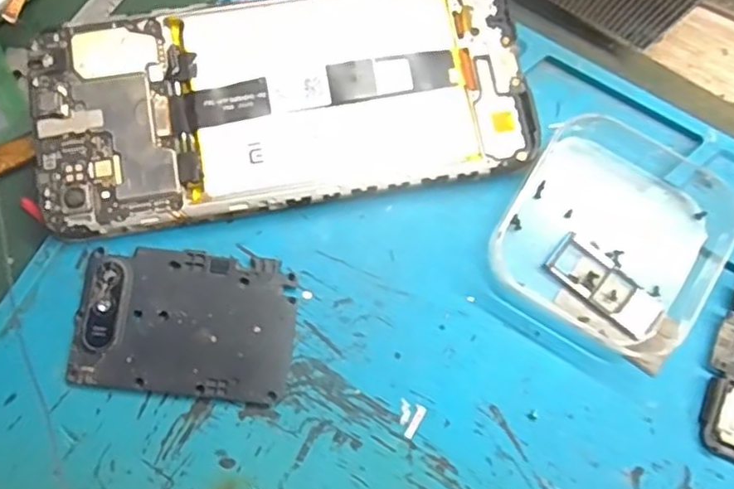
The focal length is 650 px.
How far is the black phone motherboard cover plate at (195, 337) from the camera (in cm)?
20.3
